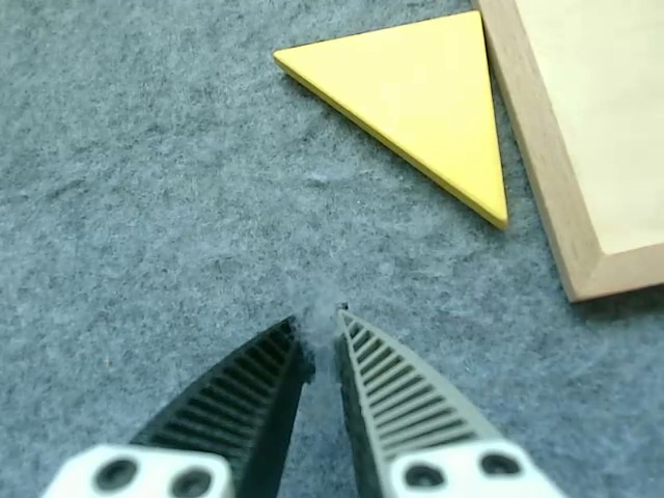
> Estimate, in the real 3D scene, the distance from the spot at (161,355) to the yellow triangle @ (420,104).
approx 119 millimeters
> From where this photo was taken, how far away is the yellow triangle @ (420,104)?
That's 145 millimeters.
> Tell me how far it is between the spot at (651,280) and the spot at (463,107).
It comes to 70 millimeters.
> distance from the spot at (282,337) to the spot at (218,400)?
Looks like 29 millimeters.
> what depth is the spot at (282,337) at
I'd say 123 millimeters.
> What's the camera's distance to the spot at (651,280)?
Approximately 122 millimeters.
> How far is it from the spot at (237,326) over to the spot at (328,113)?
It's about 80 millimeters.
> Give the depth of the spot at (463,107) relative to the camera.
Roughly 142 millimeters from the viewpoint.
